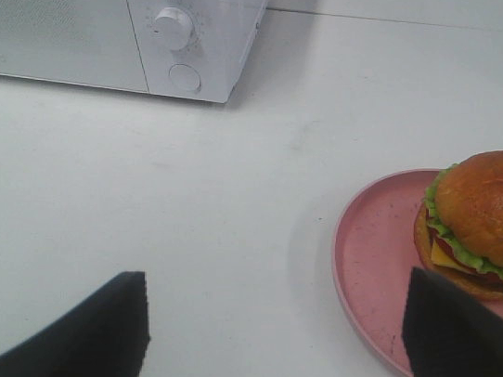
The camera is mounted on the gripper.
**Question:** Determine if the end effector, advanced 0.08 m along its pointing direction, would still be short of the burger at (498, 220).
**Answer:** Yes

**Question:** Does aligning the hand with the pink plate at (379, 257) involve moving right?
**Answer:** Yes

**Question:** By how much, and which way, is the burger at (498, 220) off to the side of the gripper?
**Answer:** Right: 0.160 m

